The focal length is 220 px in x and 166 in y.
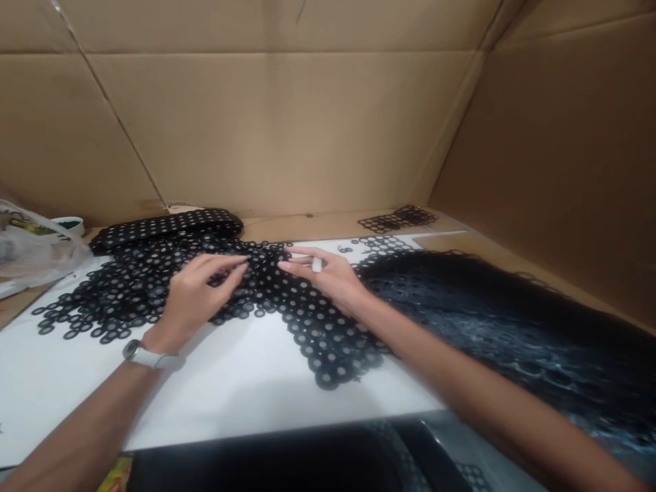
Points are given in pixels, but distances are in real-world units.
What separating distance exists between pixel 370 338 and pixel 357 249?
27.9 centimetres

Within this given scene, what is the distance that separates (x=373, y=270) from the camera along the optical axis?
1.586ft

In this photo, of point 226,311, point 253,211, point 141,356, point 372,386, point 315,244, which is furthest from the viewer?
point 253,211

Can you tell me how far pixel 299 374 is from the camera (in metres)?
0.283

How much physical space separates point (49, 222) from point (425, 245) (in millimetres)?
905

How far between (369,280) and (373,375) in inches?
7.87

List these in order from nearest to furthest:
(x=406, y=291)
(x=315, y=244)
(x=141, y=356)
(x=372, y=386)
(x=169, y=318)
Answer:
(x=141, y=356), (x=169, y=318), (x=372, y=386), (x=406, y=291), (x=315, y=244)

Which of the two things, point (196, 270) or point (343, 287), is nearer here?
point (196, 270)

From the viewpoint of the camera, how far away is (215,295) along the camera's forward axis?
26.7 cm

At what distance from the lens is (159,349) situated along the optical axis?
0.725 ft

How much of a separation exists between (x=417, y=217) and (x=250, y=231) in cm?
50.4

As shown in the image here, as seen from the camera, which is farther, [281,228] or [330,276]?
[281,228]

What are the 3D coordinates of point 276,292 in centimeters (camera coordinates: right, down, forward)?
(-8.8, 10.5, 36.3)

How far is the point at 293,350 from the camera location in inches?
12.18

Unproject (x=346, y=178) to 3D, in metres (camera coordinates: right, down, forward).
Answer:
(0.045, -0.241, 0.609)

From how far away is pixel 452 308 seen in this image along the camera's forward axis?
1.251 ft

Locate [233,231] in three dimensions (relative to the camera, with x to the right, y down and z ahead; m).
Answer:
(-0.237, -0.048, 0.513)

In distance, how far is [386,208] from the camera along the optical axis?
2.468 feet

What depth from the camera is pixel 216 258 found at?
0.279 meters

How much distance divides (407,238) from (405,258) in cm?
11.8

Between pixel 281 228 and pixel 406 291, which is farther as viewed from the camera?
pixel 281 228

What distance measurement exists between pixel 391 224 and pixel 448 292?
12.68 inches

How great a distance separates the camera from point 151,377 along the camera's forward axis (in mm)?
207
